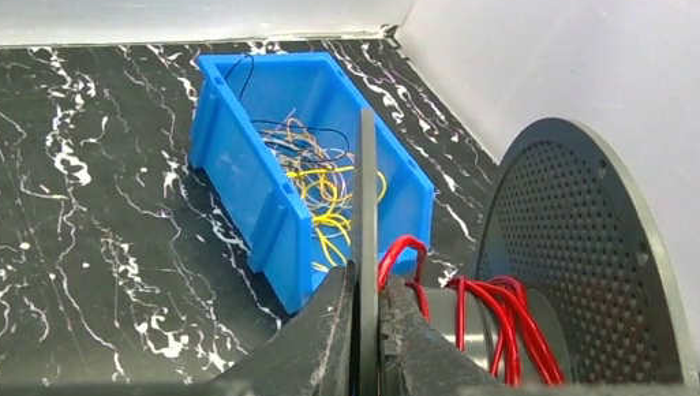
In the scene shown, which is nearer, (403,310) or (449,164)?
(403,310)

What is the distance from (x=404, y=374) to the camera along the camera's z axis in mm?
82

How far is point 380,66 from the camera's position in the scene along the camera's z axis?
0.900 metres

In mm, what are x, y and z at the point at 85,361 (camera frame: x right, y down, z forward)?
(-196, 121, 441)

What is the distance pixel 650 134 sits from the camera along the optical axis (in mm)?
711

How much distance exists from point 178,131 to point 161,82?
83 mm

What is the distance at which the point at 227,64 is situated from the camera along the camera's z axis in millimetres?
566

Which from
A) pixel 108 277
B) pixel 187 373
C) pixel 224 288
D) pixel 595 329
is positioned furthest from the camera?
pixel 224 288

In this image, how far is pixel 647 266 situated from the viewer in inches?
6.17

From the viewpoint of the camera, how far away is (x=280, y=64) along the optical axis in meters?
0.607

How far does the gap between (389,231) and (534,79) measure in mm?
373

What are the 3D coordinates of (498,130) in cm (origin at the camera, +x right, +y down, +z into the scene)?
(22.5, -10.1, 88.6)

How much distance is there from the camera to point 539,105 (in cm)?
82.5

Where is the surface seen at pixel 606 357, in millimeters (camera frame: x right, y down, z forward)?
(77, 47, 171)

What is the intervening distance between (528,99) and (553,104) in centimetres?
4.1

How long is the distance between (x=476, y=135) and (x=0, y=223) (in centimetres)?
65.1

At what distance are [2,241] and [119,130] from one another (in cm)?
17.2

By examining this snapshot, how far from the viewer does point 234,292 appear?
53.1 centimetres

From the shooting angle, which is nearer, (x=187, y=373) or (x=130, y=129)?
(x=187, y=373)

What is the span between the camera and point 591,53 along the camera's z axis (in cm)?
75.5

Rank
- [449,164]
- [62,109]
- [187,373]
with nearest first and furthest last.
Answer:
[187,373], [62,109], [449,164]

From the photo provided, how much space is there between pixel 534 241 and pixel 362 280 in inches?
4.15

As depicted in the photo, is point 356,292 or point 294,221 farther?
point 294,221
